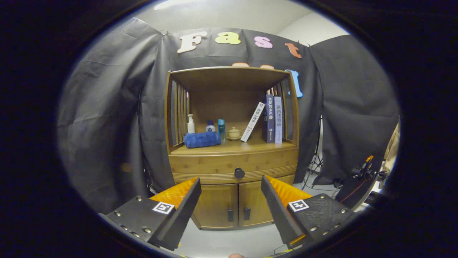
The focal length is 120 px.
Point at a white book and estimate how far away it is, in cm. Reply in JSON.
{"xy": [250, 127], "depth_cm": 62.0}
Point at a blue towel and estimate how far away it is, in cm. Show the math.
Position in the image: (205, 139)
Opposite edges: (184, 141), (220, 137)
Apparent size = √((220 - 184)² + (141 - 137)²) = 36 px
True size ≈ 17.4 cm
Distance from the camera = focal length · true size / apparent size = 120 · 17.4 / 36 = 58.0 cm
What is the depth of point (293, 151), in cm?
44.9
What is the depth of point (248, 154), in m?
0.429
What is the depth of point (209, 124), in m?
0.724
